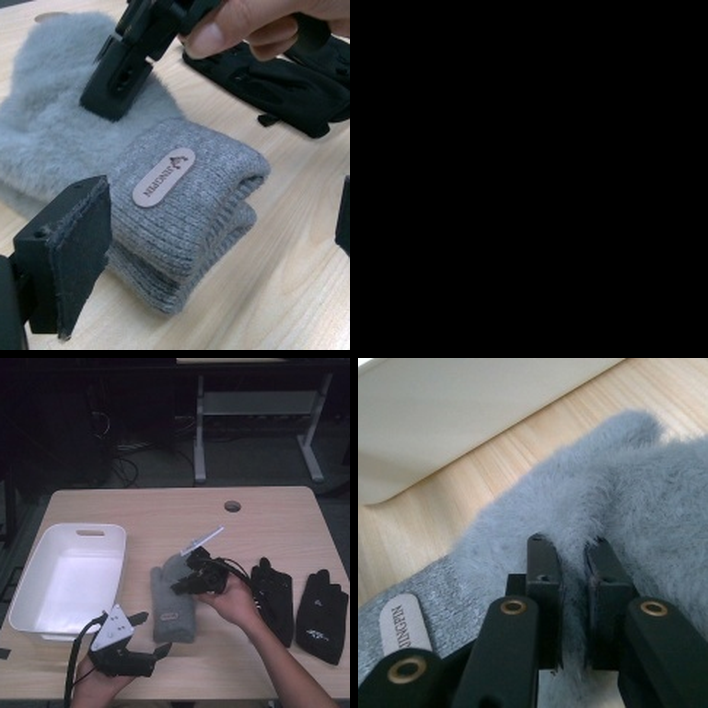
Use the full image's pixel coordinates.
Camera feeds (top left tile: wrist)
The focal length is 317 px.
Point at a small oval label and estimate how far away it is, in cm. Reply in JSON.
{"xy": [162, 175], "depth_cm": 14.6}
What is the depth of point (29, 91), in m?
0.18
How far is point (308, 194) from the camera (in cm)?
23.5
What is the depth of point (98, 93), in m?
0.17
